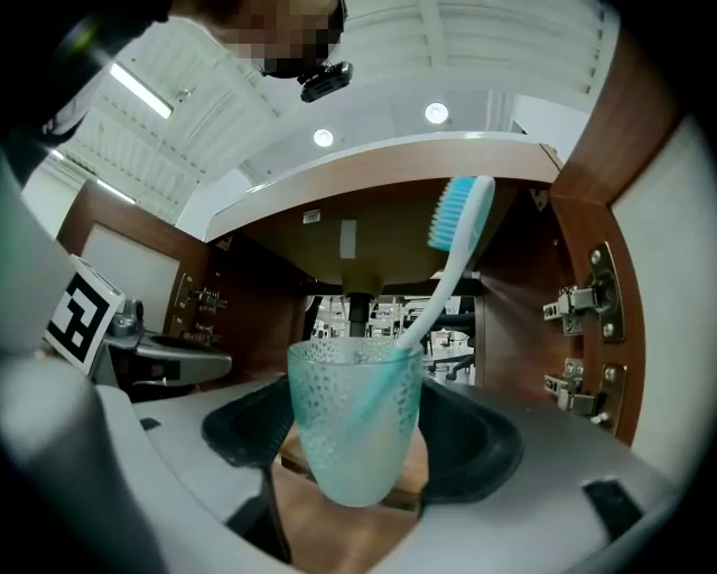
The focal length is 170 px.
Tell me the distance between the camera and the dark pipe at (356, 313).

About 30.8 centimeters

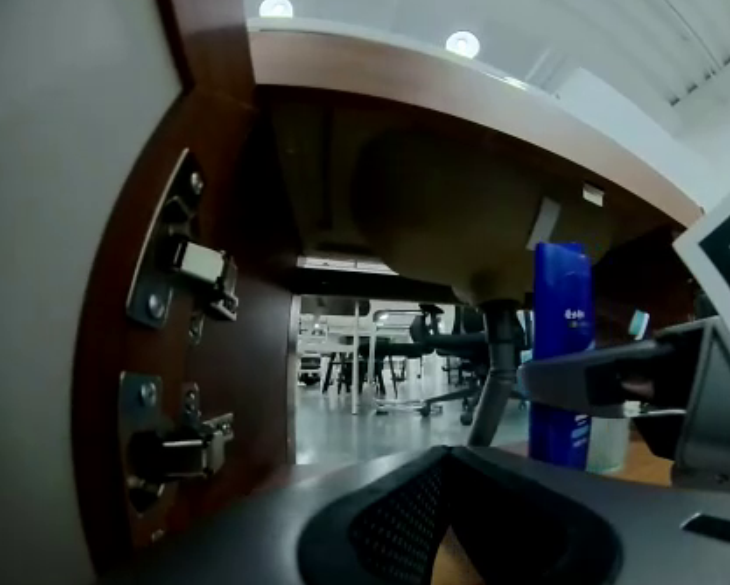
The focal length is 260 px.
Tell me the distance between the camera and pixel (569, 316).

About 13.3 centimeters

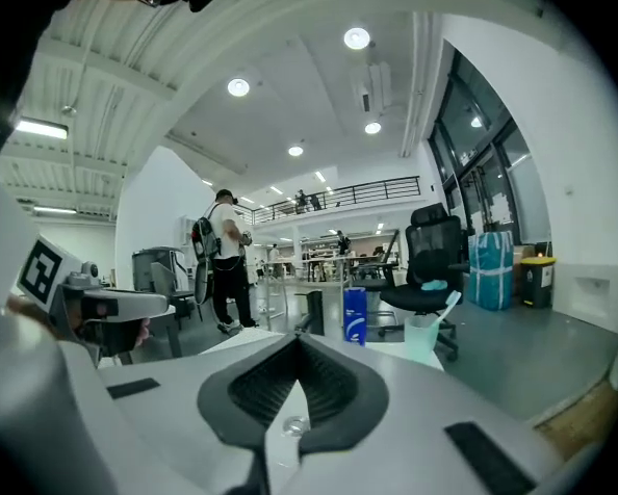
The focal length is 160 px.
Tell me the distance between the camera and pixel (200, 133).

About 425.6 centimeters

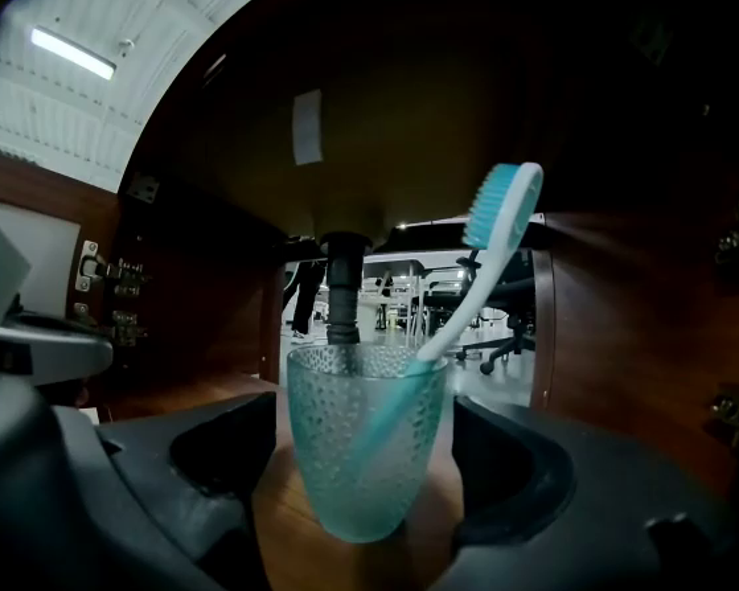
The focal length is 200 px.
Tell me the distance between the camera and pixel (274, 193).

About 19.1 centimeters

